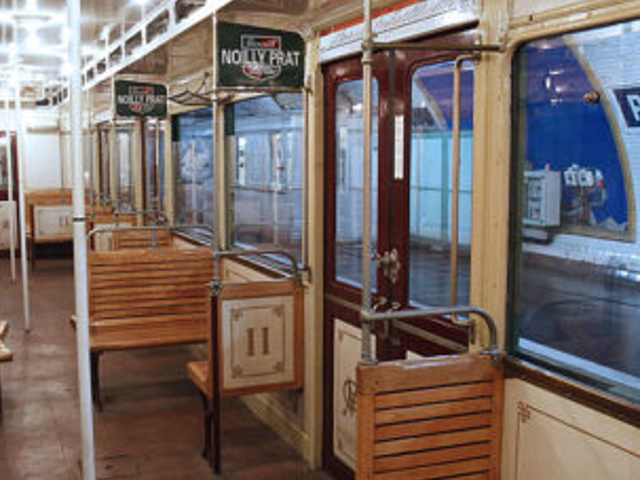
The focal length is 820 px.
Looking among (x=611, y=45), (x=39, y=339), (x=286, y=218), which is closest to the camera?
(x=611, y=45)

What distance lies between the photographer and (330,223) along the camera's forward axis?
4954mm

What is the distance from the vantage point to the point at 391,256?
428 centimetres

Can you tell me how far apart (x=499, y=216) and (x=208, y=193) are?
5.62 meters

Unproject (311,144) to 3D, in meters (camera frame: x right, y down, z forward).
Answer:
(-0.06, -0.56, 4.89)

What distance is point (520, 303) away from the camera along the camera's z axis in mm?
3300

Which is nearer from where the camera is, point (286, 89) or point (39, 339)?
point (286, 89)

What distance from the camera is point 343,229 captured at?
4932 mm

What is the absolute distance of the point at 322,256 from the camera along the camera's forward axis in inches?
198

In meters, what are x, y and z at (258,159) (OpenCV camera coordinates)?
(-0.54, -0.69, 7.03)

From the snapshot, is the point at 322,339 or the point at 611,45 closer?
the point at 611,45

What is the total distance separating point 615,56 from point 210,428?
3.31 metres

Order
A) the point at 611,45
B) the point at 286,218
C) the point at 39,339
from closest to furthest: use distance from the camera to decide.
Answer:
the point at 611,45
the point at 286,218
the point at 39,339

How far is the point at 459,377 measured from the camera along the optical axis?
318 centimetres

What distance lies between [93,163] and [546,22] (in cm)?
901

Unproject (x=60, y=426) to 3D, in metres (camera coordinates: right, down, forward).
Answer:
(-1.86, 1.33, 5.71)

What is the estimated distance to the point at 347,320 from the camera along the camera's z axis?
480 cm

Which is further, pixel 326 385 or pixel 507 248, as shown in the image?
pixel 326 385

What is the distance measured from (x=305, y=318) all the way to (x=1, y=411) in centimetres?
254

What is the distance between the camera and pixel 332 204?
16.2 ft

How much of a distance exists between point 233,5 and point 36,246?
1092 cm

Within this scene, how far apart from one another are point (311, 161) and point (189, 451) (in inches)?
80.6

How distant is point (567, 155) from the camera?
10.0ft
